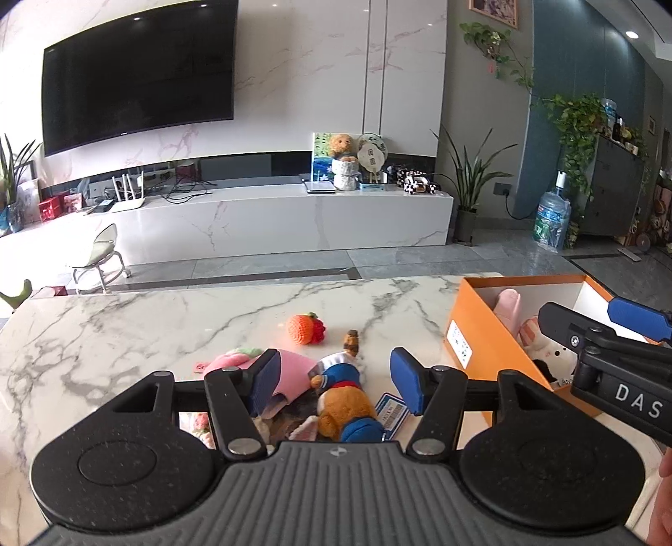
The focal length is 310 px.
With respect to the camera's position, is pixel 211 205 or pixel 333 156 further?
pixel 333 156

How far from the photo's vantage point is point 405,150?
1.751 m

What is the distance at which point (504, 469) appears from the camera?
0.049 metres

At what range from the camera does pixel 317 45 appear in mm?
1335

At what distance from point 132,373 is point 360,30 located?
1.844 metres

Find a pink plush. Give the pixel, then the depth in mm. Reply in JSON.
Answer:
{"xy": [294, 369], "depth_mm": 335}

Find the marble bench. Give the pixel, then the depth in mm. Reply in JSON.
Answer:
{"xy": [126, 319], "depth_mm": 469}

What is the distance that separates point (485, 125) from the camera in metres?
1.768

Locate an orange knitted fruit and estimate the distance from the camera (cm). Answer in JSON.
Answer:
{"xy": [304, 328], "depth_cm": 43.8}

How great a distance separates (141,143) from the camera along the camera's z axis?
1.378 metres

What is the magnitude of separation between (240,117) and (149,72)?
22.90 inches

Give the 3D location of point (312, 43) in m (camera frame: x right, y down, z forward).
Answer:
(-0.135, -1.270, 1.327)

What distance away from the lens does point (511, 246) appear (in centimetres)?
190.6

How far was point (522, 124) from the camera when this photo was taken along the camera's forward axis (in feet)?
5.885

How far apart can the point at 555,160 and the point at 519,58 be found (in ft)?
2.913

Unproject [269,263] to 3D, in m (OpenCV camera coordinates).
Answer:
(-0.338, -0.087, 1.546)

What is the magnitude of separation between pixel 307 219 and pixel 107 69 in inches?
56.11

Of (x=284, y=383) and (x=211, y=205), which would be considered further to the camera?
(x=211, y=205)

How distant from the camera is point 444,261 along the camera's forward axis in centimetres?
166.1

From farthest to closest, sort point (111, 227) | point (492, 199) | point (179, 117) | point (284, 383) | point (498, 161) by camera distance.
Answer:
1. point (492, 199)
2. point (498, 161)
3. point (179, 117)
4. point (111, 227)
5. point (284, 383)
